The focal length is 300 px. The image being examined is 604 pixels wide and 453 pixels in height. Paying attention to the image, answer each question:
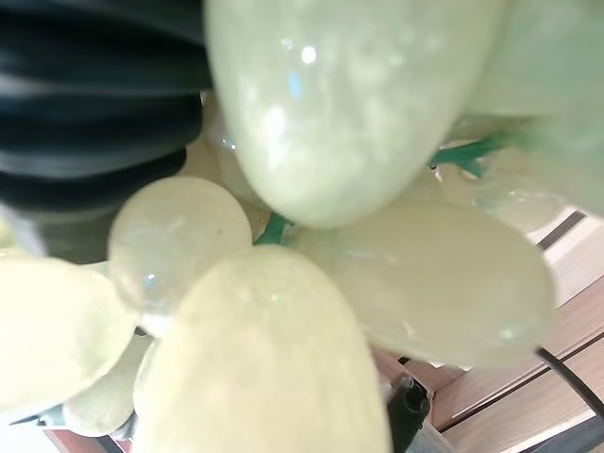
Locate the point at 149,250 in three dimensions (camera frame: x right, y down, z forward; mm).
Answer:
(-24, 2, 53)

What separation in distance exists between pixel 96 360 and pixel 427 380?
515 mm

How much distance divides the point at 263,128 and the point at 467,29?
0.087 ft

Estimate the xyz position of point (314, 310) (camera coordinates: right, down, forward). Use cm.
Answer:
(0.5, 1.4, 5.7)

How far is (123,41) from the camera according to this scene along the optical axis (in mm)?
35

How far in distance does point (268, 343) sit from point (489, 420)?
0.425m

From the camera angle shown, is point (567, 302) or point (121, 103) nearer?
point (121, 103)

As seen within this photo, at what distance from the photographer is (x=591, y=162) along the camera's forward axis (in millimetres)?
46

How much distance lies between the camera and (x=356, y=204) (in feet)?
0.155

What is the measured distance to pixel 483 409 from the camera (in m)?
0.367

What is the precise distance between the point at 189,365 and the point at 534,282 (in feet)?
0.200

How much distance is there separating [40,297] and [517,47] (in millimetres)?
91

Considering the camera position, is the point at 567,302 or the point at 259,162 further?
the point at 567,302

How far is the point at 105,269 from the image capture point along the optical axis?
2.42 inches

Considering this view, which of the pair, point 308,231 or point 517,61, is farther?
point 308,231

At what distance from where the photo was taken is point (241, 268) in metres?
0.058

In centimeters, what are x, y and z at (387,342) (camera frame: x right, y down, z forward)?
(2.0, 2.0, 6.0)

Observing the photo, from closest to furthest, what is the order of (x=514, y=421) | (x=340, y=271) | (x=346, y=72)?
(x=346, y=72)
(x=340, y=271)
(x=514, y=421)

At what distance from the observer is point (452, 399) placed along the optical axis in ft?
1.395

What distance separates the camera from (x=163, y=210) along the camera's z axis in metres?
0.052

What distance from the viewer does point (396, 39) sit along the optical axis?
0.109 ft

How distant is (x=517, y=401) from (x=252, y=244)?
0.412 m

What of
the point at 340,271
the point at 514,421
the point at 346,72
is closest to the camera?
the point at 346,72
